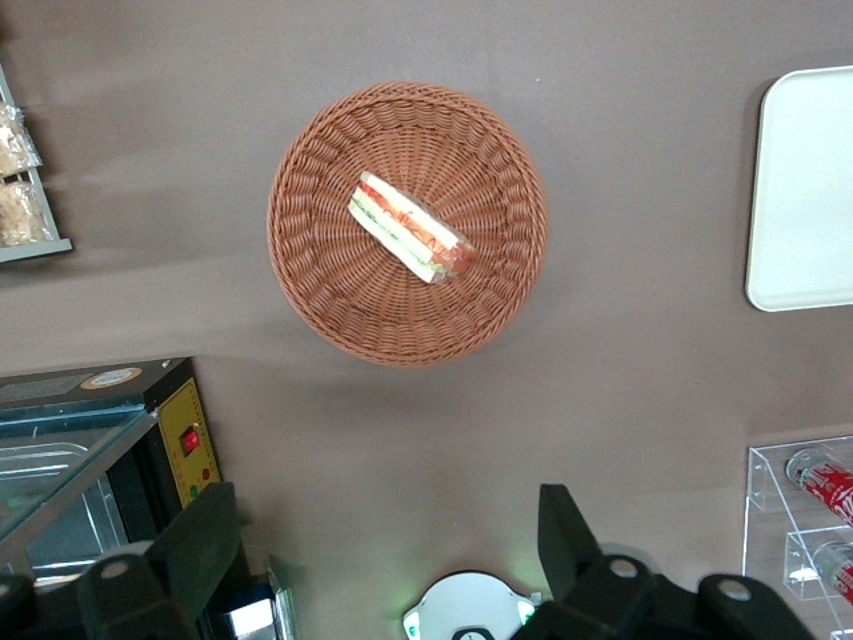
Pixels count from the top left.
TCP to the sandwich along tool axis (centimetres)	35.8
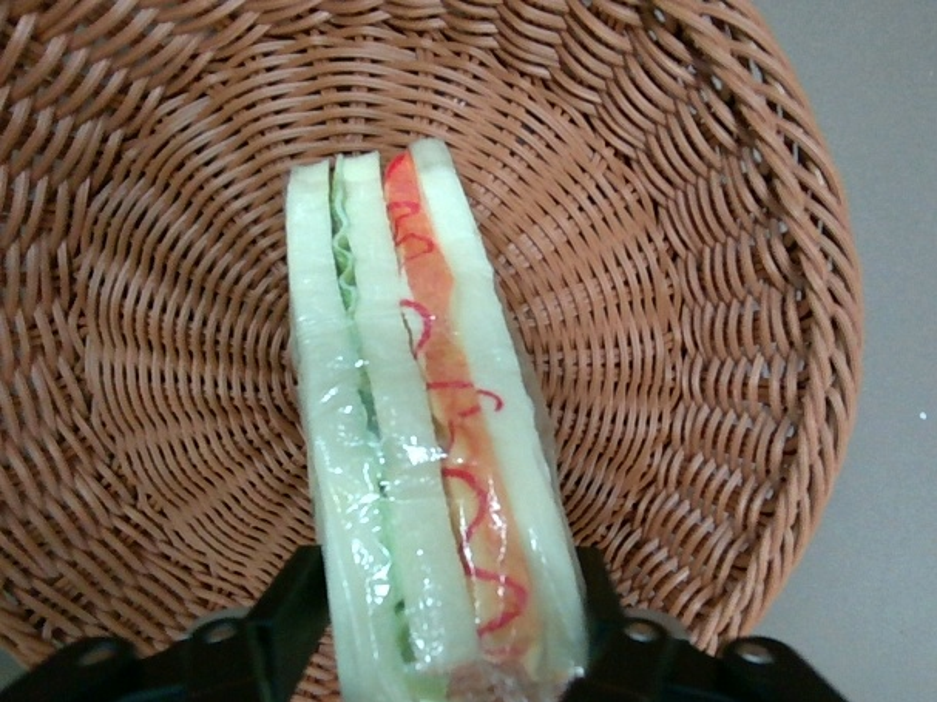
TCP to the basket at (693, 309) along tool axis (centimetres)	5.8
